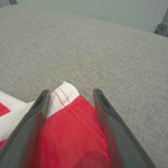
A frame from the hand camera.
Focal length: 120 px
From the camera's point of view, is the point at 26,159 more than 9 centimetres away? No.
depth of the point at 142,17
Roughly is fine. About 46 centimetres.
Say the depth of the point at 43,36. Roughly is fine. About 20 centimetres.
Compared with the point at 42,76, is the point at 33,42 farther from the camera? Yes.
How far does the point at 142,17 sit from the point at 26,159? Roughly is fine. About 55 centimetres.
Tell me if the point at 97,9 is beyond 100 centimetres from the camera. No.
